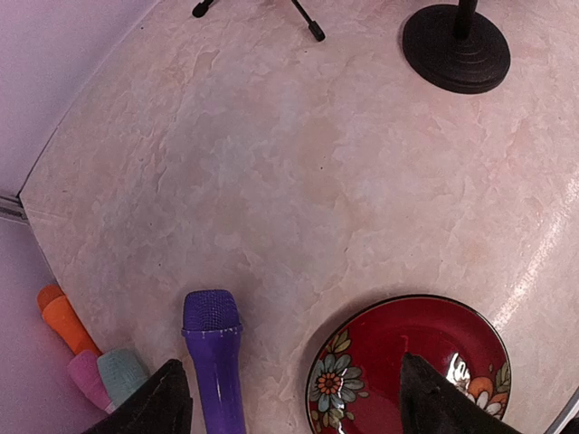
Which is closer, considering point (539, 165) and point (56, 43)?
point (539, 165)

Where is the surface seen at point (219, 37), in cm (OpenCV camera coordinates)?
(-8.6, -21.7, 33.7)

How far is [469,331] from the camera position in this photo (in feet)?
0.659

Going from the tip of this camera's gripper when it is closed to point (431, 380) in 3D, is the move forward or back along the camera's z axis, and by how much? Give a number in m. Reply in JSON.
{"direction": "back", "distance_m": 0.021}

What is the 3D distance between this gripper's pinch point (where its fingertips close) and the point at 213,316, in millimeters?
146

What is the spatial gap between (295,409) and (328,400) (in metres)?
0.035

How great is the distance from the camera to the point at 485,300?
0.701ft

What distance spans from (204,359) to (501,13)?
457 mm

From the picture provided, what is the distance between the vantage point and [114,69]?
15.03 inches

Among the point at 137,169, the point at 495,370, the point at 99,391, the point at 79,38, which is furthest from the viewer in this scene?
the point at 79,38

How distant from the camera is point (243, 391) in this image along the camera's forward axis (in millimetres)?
247

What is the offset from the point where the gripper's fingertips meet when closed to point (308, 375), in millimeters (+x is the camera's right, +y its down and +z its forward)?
(12, 67, 124)

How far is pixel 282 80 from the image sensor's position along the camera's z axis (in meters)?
0.300

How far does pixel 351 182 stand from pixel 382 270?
0.077 meters

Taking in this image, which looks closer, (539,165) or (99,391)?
(539,165)

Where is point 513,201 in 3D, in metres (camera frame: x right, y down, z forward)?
(0.186, -0.014, 0.222)

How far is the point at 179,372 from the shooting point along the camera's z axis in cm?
8.9

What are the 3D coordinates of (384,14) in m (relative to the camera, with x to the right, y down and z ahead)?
(0.102, -0.219, 0.288)

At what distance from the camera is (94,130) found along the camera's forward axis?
363mm

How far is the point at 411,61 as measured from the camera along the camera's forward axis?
0.866 feet

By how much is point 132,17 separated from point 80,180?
278mm

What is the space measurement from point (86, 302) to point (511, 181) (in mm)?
451

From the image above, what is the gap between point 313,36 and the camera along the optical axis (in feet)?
0.995

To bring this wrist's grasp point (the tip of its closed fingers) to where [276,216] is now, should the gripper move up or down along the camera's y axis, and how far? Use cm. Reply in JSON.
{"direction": "up", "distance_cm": 5.2}

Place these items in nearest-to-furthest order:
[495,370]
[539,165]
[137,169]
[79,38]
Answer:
1. [495,370]
2. [539,165]
3. [137,169]
4. [79,38]

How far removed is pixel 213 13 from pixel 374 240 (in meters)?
0.347

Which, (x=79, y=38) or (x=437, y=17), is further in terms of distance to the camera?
(x=79, y=38)
